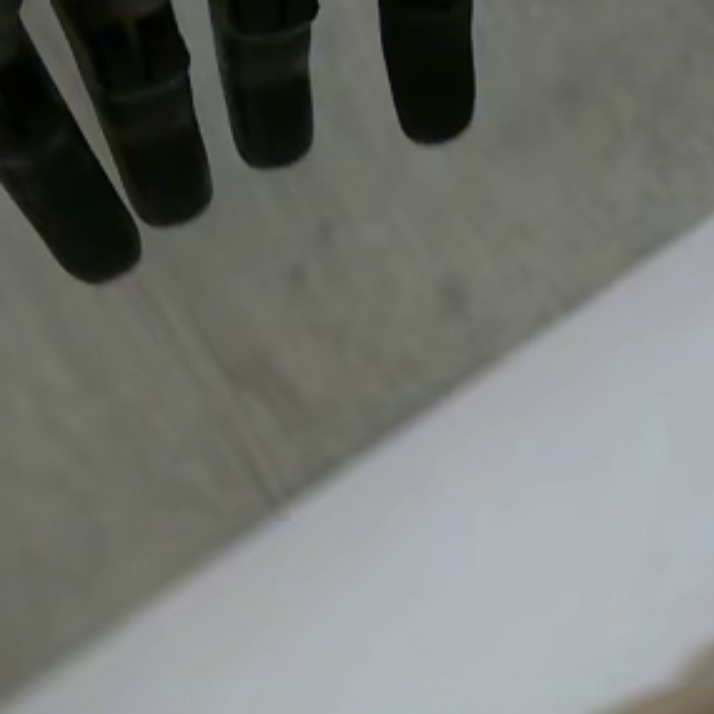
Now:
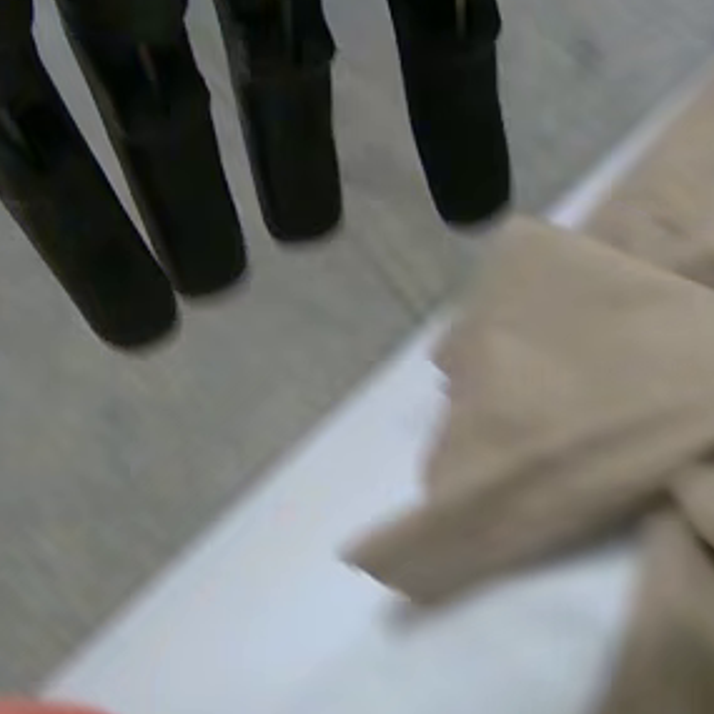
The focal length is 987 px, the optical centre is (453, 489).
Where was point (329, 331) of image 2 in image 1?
[189, 506]
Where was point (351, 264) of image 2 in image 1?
[220, 450]
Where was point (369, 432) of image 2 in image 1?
[211, 605]
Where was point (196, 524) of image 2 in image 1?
[34, 669]
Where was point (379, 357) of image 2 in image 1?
[232, 534]
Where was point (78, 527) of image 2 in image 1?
out of view
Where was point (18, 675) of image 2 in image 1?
out of view
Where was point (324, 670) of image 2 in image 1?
out of view
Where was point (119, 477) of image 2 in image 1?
out of view
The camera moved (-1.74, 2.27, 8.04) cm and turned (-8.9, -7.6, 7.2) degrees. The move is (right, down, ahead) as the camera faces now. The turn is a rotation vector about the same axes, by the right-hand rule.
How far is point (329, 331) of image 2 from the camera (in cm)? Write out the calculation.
Match in image 1: (189, 506)
Lens distortion: small
With the camera's turn undone = (189, 506) rotated by (8.9, 7.6, -7.2) degrees = (318, 378)
Disparity in y = 378 - 331 = 47 px
Pixels from centre = 378 - 489 = -111 px
Depth = (focal length × move down - pixels from centre × move ahead) / disparity = (987 × 2.27 - (-111) × 8.04) / 47 = (2240.49 - (-892.44)) / 47 = 3132.93 / 47 = 66.7 cm
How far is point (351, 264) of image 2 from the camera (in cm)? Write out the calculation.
Match in image 1: (220, 450)
Lens distortion: small
With the camera's turn undone = (220, 450) rotated by (8.9, 7.6, -7.2) degrees = (339, 319)
Disparity in y = 319 - 264 = 55 px
Pixels from centre = 319 - 489 = -170 px
Depth = (focal length × move down - pixels from centre × move ahead) / disparity = (987 × 2.27 - (-170) × 8.04) / 55 = (2240.49 - (-1366.8)) / 55 = 3607.29 / 55 = 65.6 cm
